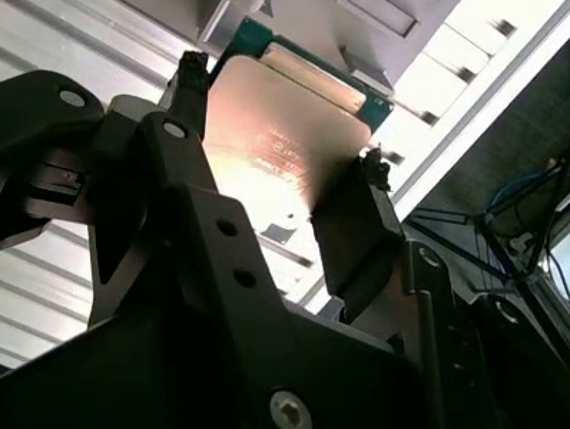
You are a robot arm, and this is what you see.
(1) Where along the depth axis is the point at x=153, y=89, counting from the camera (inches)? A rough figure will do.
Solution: 16
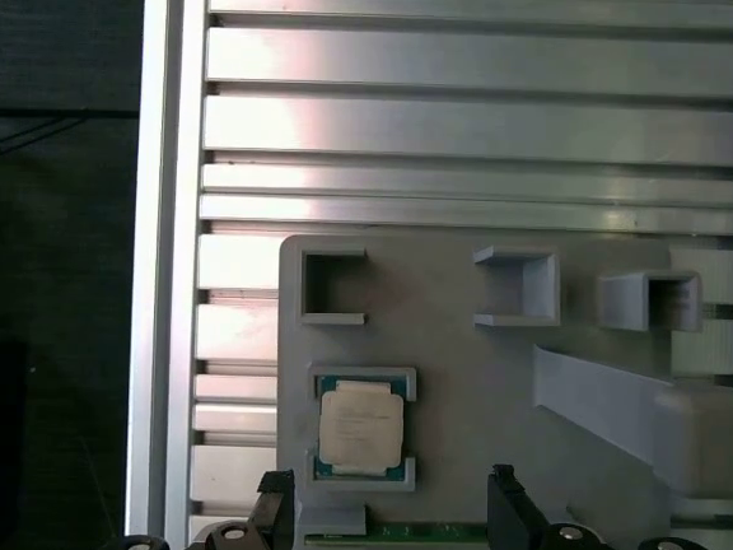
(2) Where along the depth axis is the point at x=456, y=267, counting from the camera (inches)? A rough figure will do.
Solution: 11
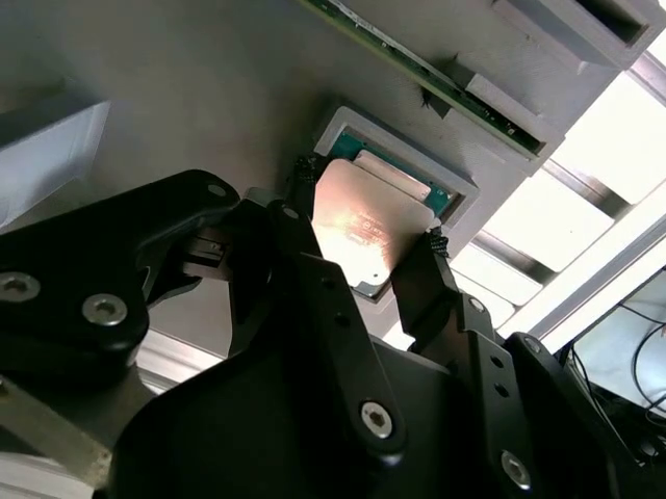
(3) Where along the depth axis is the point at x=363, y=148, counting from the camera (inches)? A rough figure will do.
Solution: 5
